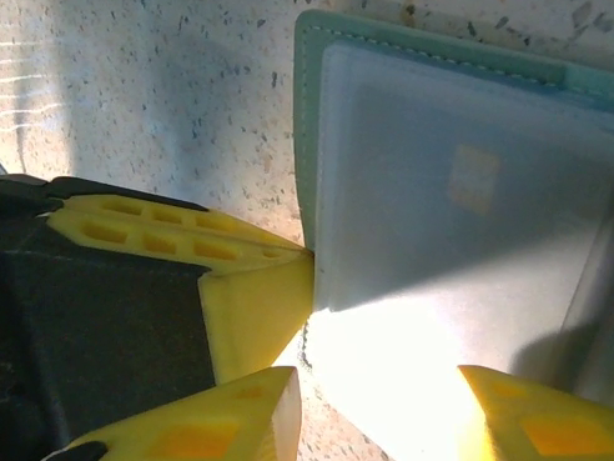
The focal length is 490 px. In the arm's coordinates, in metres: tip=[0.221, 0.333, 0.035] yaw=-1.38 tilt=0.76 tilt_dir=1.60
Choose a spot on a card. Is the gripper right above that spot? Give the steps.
Card: at (529, 204)
Going straight down, the gripper lands at: (426, 352)
Offset right in the image ≈ 0.021 m
Offset up in the image ≈ 0.038 m
Image right, in the arm's axes = (cos(yaw), sin(yaw)) = (cos(-1.38), sin(-1.38)) = (0.190, -0.982)
Image up, in the arm's axes = (-sin(yaw), cos(yaw)) = (0.982, 0.190)
Move = offset right · image right + offset up · image up = 0.021 · (0.190, -0.982) + 0.038 · (0.982, 0.190) = (0.041, -0.013) m
Goal = tip + move = (0.221, 0.333) + (0.041, -0.013) = (0.262, 0.320) m
Length of the move = √(0.041² + (-0.013)²) = 0.043 m
Lined up (within 0.02 m)? 0.043 ≥ 0.02, so no
